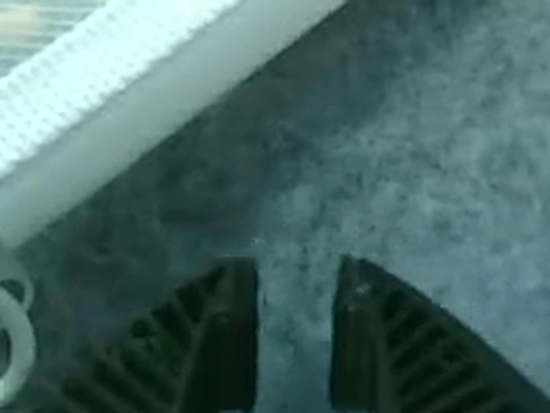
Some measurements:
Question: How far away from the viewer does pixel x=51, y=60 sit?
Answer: 107 millimeters.

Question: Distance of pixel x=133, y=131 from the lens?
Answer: 113 millimeters.

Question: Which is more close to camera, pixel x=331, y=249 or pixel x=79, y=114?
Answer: Pixel x=79, y=114.

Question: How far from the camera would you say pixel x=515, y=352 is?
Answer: 122 millimeters.

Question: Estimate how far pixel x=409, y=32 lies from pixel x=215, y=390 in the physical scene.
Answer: 53 millimeters.

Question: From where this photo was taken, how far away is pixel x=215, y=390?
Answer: 114 millimeters.

